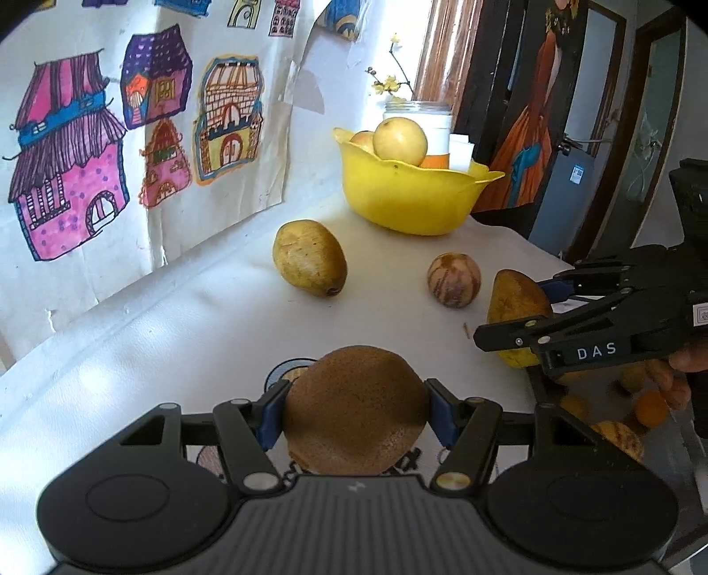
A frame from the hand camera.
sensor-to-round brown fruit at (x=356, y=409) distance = 0.11 meters
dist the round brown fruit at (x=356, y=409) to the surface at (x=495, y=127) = 0.77 meters
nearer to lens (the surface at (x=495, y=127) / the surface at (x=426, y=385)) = The surface at (x=426, y=385)
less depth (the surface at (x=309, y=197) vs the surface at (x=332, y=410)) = The surface at (x=332, y=410)
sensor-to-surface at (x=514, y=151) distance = 0.78 meters
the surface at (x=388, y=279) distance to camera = 0.30 meters
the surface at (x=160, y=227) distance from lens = 0.19 meters
